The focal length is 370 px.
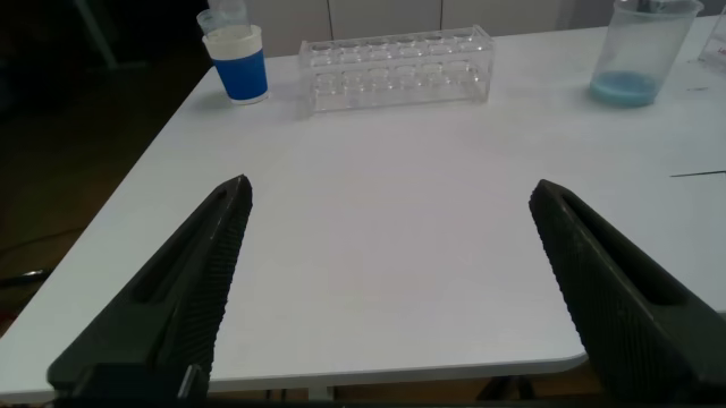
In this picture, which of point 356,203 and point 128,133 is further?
point 128,133

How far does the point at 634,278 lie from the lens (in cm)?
8.2

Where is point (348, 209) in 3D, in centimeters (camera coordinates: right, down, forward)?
(-0.7, 0.6, 34.1)

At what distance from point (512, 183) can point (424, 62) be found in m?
0.20

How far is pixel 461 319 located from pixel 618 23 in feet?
1.25

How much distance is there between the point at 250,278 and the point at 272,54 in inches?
46.07

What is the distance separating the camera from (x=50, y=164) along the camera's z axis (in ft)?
6.45

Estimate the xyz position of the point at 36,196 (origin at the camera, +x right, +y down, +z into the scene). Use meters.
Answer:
(-1.543, -0.031, 1.753)

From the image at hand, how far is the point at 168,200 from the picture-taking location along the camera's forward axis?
1.231 ft

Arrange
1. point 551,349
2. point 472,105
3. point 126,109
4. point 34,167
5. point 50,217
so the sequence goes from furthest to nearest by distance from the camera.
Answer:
point 126,109
point 34,167
point 50,217
point 472,105
point 551,349

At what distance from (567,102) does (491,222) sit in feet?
0.82

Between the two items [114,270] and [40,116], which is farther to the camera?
[40,116]

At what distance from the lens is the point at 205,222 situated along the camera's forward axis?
0.10 metres

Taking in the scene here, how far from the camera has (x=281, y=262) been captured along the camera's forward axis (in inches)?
11.75

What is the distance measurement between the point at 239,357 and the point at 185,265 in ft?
0.60

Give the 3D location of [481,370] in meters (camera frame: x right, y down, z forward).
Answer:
(0.077, 0.103, 0.225)

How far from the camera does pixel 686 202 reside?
1.020 feet

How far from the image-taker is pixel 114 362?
61 mm

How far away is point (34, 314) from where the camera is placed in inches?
11.00

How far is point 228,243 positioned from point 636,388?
0.317 ft

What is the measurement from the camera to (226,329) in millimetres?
256

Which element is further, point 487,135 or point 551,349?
point 487,135

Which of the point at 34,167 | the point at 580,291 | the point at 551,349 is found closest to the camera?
the point at 580,291
